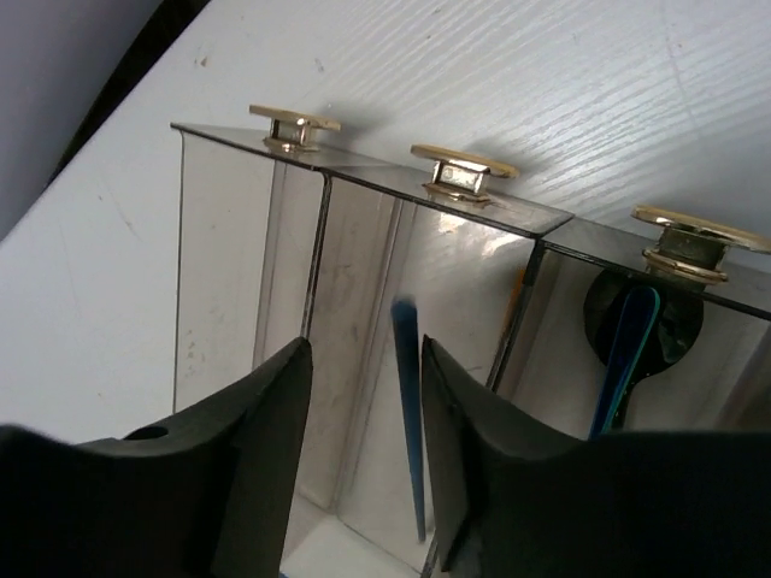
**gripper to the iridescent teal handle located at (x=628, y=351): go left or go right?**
right

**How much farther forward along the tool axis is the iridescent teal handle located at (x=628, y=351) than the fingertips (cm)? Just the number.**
1.7

